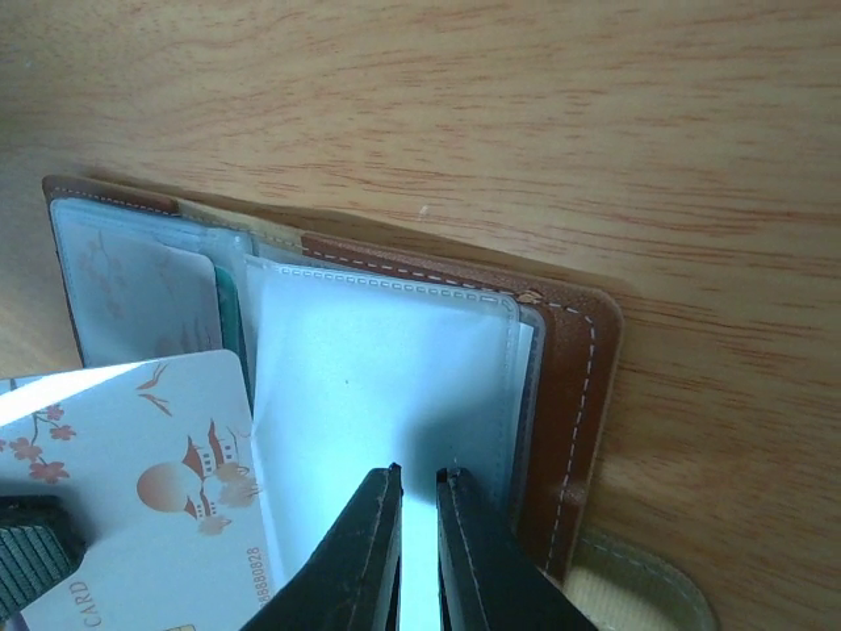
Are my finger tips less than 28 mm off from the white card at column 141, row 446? no
